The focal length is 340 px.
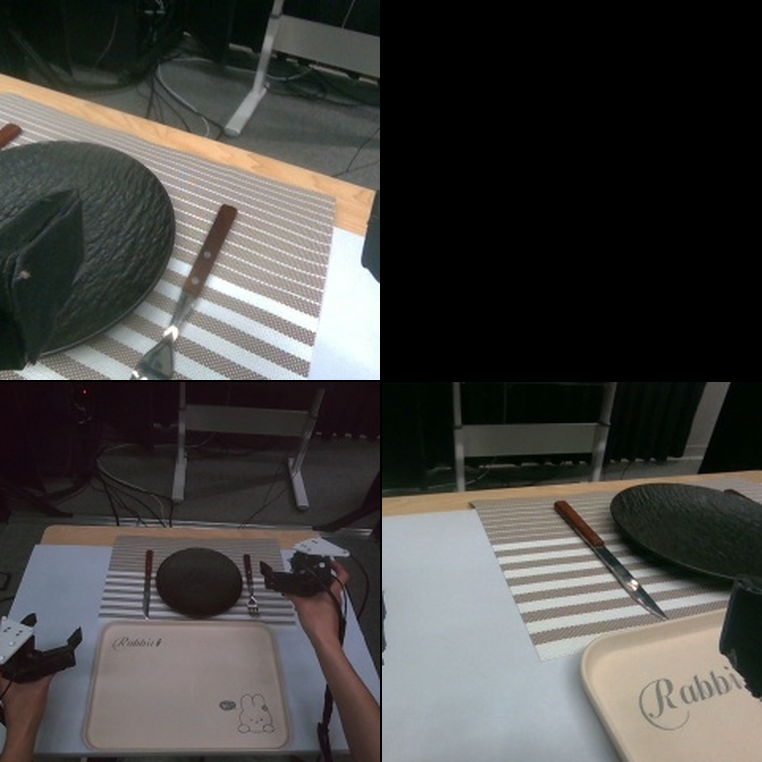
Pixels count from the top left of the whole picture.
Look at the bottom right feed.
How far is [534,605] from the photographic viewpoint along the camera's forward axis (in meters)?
0.277

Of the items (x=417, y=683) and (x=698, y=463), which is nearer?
(x=417, y=683)

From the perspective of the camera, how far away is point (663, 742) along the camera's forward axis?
199 mm

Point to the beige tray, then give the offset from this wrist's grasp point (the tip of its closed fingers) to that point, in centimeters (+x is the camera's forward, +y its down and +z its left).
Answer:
(677, 699), offset (11.0, 7.1, -7.2)

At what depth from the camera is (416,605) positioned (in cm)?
25.6

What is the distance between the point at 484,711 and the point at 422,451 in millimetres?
1560

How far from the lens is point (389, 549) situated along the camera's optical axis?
0.310m

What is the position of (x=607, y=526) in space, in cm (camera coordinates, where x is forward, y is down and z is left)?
(39.9, -5.1, -3.8)

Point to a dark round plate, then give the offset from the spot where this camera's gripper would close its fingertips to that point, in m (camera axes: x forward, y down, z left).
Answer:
(713, 528), offset (0.299, -0.056, -0.164)

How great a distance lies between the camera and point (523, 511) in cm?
41.1

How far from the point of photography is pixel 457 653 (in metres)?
0.226

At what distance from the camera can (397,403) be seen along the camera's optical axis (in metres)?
1.384

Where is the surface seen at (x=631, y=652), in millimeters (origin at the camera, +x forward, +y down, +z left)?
(249, 56, -40)

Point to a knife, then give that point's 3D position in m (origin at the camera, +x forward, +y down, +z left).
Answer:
(607, 558), at (0.341, -0.013, -0.033)

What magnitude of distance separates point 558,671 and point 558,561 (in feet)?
0.419

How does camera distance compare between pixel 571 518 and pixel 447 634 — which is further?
pixel 571 518

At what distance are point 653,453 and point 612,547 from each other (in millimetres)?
2464

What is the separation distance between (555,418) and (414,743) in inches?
82.30

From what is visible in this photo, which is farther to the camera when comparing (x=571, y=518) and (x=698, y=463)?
(x=698, y=463)

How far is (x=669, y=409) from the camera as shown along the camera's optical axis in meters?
2.446
